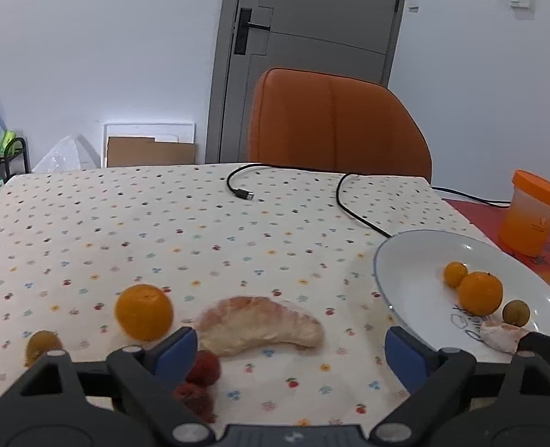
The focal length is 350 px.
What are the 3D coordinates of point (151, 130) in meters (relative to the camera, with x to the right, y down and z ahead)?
(-0.600, -0.458, 1.577)

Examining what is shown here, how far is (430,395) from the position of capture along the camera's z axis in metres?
0.07

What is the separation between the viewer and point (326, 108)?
0.69m

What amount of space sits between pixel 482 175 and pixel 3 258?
1.28m

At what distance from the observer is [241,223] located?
37.1 cm

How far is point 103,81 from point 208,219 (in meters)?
1.48

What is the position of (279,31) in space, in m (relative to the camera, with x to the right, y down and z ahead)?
(0.010, -0.914, 1.473)

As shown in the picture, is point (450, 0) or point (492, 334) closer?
point (492, 334)

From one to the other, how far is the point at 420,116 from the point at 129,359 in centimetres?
157.7

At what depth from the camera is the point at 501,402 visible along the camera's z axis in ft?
0.19

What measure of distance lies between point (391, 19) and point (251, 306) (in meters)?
1.80

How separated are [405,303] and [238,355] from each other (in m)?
0.14

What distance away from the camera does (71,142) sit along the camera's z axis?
4.541 feet

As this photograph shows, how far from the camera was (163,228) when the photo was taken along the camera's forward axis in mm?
344

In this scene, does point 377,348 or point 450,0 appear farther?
point 450,0

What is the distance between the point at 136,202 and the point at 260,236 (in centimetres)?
16.1

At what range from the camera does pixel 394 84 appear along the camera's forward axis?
1.60 meters

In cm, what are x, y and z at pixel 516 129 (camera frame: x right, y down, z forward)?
(75.4, -31.6, 87.3)

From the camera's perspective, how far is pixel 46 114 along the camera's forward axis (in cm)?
142.4

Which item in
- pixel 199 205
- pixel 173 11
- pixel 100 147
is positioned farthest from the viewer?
pixel 100 147

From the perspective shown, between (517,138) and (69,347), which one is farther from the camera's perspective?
(517,138)

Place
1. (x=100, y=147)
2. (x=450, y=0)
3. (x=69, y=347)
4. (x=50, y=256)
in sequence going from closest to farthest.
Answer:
1. (x=69, y=347)
2. (x=50, y=256)
3. (x=450, y=0)
4. (x=100, y=147)

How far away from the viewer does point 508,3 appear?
799 mm
